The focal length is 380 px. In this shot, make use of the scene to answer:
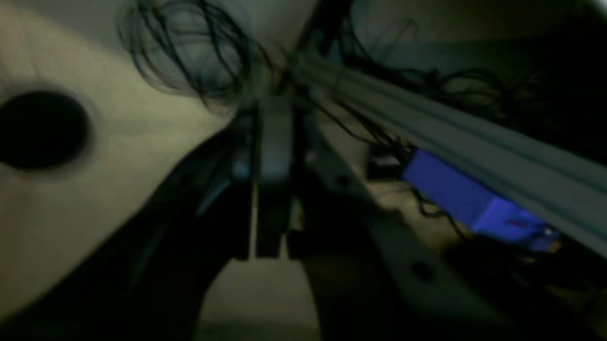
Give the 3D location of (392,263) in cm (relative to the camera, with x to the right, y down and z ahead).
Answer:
(1.5, 1.6, 6.5)

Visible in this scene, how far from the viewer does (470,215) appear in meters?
0.376

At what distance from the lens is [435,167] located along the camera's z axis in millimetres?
418

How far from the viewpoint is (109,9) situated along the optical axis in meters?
0.516

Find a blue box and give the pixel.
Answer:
[470, 200]

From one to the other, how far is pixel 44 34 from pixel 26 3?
46 millimetres

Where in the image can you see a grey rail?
(512, 173)

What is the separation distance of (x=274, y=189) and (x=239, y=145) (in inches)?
0.59

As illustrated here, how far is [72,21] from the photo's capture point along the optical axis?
508mm

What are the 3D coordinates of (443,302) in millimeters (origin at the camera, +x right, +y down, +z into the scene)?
(21, 20, 60)

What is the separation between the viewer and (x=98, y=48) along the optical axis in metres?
0.531

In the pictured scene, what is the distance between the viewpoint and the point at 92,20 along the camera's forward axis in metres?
0.515

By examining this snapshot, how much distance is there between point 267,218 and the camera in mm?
102

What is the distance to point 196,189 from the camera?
79 millimetres
